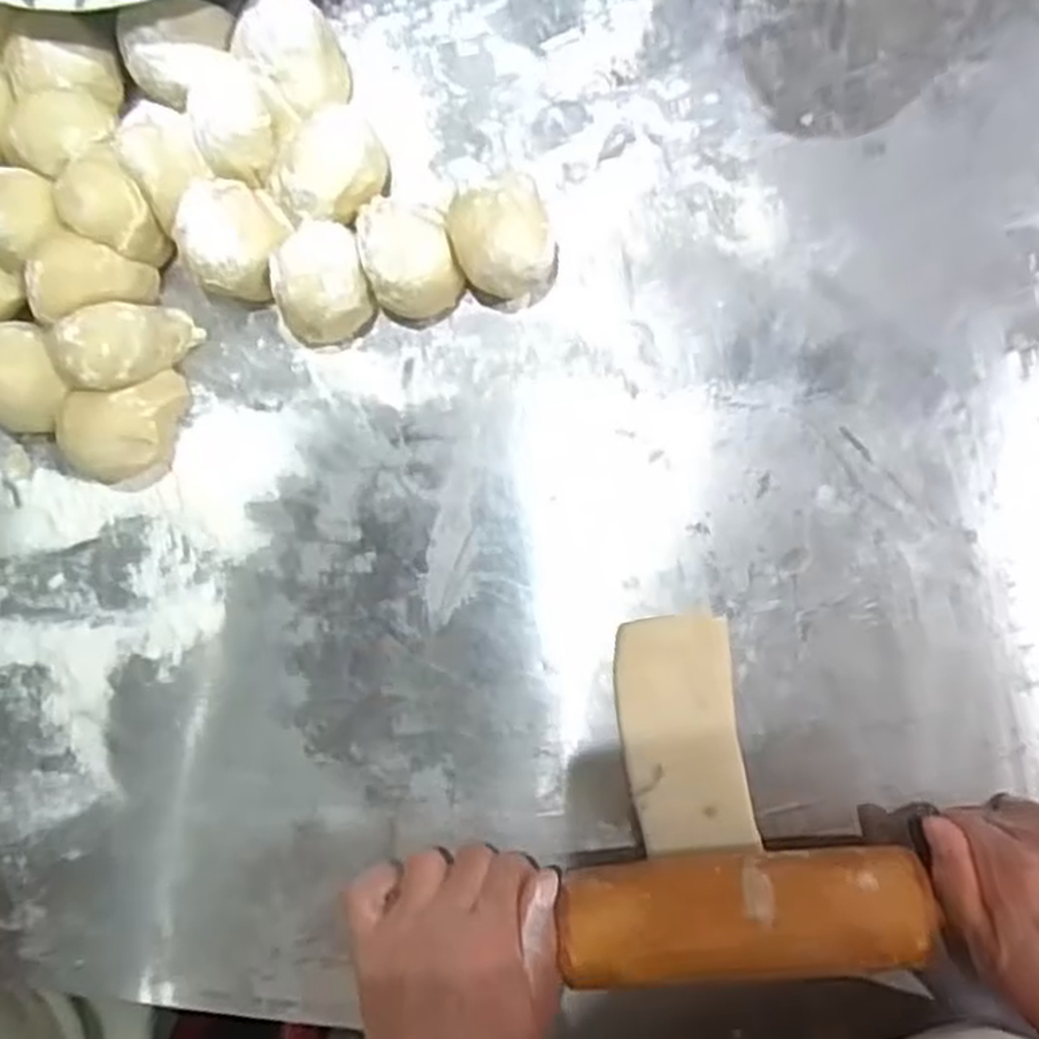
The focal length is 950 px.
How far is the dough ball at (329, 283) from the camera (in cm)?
48.3
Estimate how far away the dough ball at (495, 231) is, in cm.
47.6
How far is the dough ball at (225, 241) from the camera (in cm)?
48.3
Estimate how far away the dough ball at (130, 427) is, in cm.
49.4
